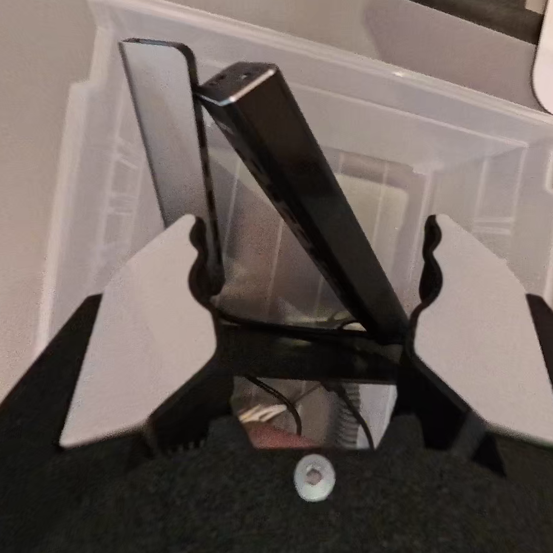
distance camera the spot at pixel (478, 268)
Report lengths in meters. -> 0.089
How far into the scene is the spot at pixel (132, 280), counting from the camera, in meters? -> 0.097
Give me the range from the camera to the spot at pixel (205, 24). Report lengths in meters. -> 0.119
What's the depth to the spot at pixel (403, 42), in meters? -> 0.220
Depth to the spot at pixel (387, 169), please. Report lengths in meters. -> 0.236
